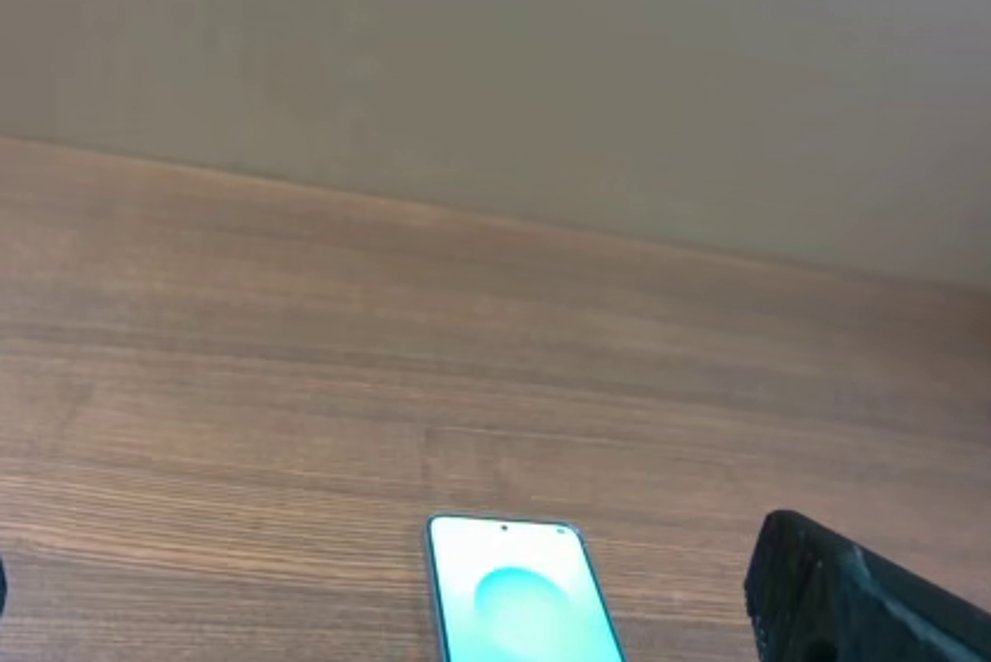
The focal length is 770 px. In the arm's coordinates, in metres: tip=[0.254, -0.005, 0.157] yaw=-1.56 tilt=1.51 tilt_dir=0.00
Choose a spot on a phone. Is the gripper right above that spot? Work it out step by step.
Phone: pixel (525, 620)
Spot straight below the gripper: below the image
Offset right in the image ≈ 0.088 m
Offset up in the image ≈ 0.123 m
Image right, in the arm's axes = (cos(yaw), sin(yaw)) = (cos(-1.56), sin(-1.56)) = (0.011, -1.000)
Image up, in the arm's axes = (-sin(yaw), cos(yaw)) = (1.000, 0.011)
Move = offset right × image right + offset up × image up = 0.088 × (0.011, -1.000) + 0.123 × (1.000, 0.011) = (0.124, -0.087) m
Target = tip + move = (0.254, -0.005) + (0.124, -0.087) = (0.378, -0.092) m
Length of the move = √(0.124² + (-0.087)²) = 0.151 m
Lined up (within 0.02 m)? 0.151 ≥ 0.02, so no
